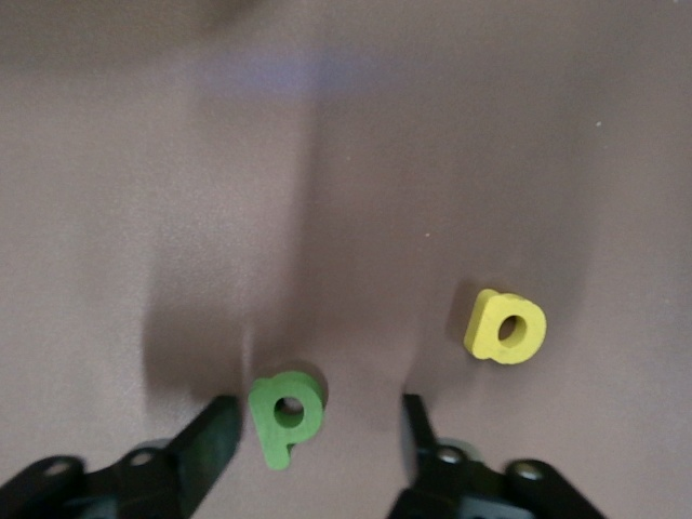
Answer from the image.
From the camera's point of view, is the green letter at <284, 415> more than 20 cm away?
nope
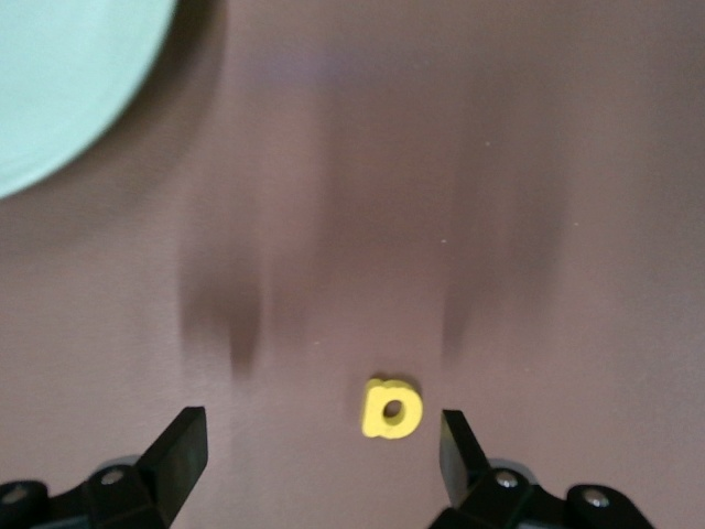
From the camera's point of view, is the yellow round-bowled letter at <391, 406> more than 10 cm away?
yep
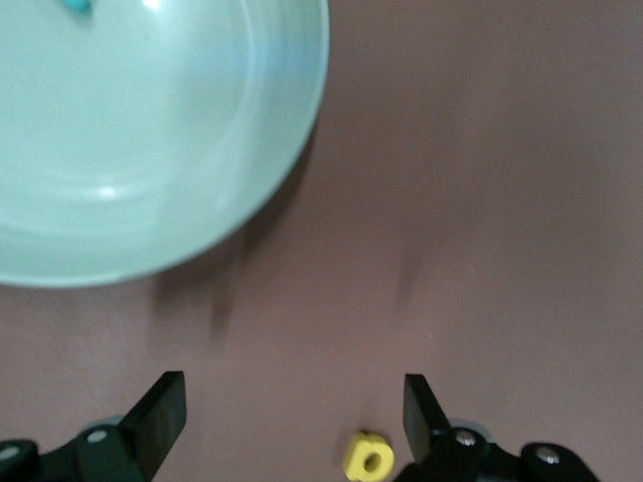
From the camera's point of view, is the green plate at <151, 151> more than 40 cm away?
nope
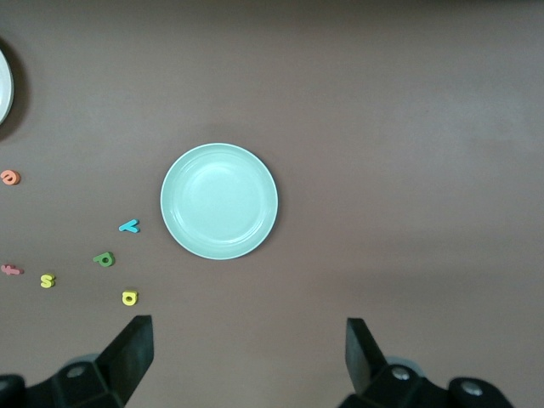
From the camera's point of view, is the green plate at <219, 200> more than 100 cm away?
nope
